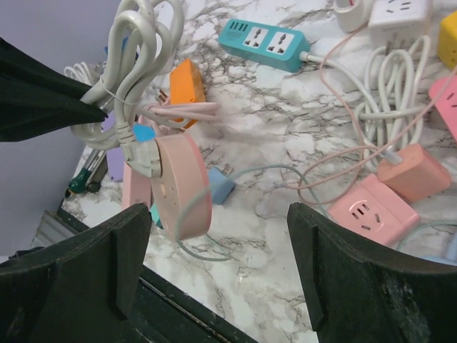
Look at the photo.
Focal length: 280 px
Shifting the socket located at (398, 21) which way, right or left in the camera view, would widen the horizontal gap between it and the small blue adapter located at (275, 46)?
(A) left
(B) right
B

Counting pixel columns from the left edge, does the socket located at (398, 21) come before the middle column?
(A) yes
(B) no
B

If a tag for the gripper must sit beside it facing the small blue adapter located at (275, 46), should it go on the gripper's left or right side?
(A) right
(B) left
A

